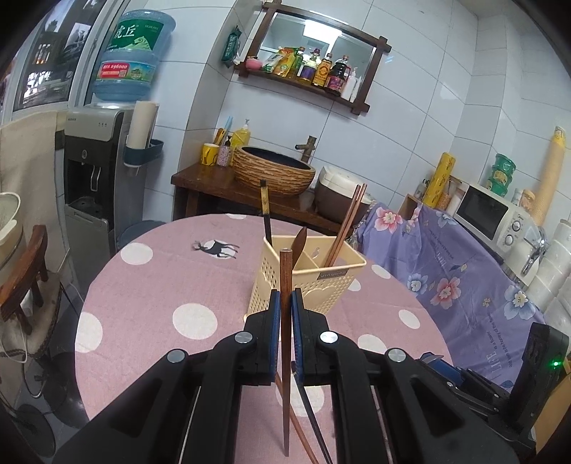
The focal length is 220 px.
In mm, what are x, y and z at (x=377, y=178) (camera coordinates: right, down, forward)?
(577, -385, 1260)

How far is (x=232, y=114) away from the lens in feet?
3.49

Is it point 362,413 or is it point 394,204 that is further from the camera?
point 394,204

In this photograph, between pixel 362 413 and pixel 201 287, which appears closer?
pixel 362 413

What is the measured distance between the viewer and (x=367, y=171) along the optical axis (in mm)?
1239

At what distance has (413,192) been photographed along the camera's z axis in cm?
129.6

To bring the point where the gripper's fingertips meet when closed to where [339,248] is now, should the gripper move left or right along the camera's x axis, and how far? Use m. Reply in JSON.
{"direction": "right", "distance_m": 0.084}

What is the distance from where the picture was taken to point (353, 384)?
0.05 m

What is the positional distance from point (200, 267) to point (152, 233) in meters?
0.15

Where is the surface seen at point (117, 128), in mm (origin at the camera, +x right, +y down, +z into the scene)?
(-553, -362, 486)

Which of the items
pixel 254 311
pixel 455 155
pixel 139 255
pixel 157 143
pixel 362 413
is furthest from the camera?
pixel 455 155

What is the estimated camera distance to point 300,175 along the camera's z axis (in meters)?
0.86

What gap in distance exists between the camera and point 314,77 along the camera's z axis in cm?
90.7

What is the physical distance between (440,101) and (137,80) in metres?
1.67

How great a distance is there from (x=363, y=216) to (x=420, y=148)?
0.79m

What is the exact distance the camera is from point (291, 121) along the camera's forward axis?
1098 millimetres

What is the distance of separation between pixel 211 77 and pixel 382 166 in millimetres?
1084

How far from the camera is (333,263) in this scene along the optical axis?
355 mm

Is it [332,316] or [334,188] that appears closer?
[332,316]

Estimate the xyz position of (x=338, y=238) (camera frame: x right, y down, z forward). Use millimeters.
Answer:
(83, -1, 340)

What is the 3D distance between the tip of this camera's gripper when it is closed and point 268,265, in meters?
0.13

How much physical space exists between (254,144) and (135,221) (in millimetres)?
761

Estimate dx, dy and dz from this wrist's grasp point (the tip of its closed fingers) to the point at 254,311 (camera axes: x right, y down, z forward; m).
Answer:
(-0.046, 0.070, 0.176)

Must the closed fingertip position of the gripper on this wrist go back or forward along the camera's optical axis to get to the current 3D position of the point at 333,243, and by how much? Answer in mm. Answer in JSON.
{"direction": "forward", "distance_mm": 214}

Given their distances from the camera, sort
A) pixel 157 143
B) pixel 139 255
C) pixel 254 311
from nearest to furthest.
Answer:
pixel 254 311, pixel 139 255, pixel 157 143

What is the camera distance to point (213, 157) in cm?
102.6

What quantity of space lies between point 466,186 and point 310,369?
1.37m
